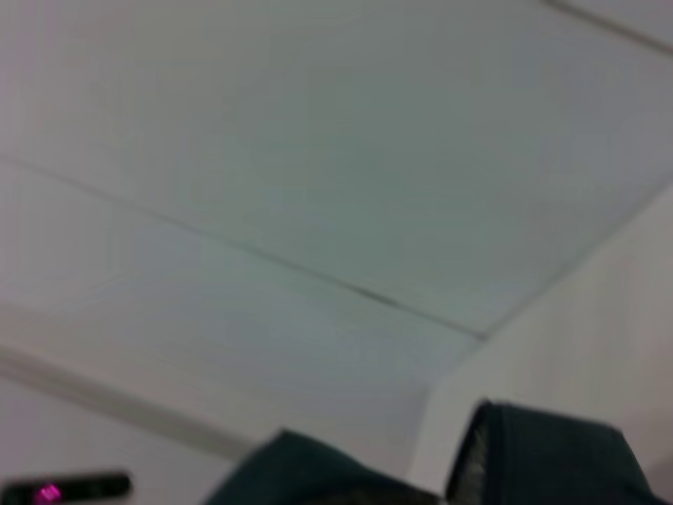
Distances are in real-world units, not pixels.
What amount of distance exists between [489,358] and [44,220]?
50.9cm

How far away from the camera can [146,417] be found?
1264mm

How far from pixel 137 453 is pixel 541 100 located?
3.604ft

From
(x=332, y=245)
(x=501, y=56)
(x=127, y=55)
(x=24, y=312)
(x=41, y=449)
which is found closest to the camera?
(x=501, y=56)

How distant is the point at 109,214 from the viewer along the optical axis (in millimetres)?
669

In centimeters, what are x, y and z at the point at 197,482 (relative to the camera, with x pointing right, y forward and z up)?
(-28.8, 126.2, -44.8)

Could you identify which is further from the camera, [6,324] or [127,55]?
[6,324]

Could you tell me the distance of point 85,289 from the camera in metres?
0.84

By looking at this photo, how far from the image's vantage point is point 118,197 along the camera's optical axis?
639 mm

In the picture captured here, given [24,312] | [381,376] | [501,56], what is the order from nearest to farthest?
[501,56]
[381,376]
[24,312]

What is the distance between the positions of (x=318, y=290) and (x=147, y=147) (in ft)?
0.75

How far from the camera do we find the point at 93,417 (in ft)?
4.12

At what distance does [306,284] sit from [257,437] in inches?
22.98

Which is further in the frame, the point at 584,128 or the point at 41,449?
the point at 41,449

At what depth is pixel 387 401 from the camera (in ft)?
2.81

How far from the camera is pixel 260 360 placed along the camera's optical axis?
2.856ft

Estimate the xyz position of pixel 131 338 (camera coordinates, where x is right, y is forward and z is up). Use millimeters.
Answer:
(-310, 938, -123)

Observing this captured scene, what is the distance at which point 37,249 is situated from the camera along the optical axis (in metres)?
0.78

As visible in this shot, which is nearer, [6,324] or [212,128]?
[212,128]

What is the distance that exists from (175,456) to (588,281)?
98.0 cm

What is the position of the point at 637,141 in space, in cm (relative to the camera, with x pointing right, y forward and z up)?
(19.9, 43.6, 7.7)

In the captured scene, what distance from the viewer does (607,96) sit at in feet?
1.35

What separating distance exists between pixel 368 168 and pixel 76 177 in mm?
305
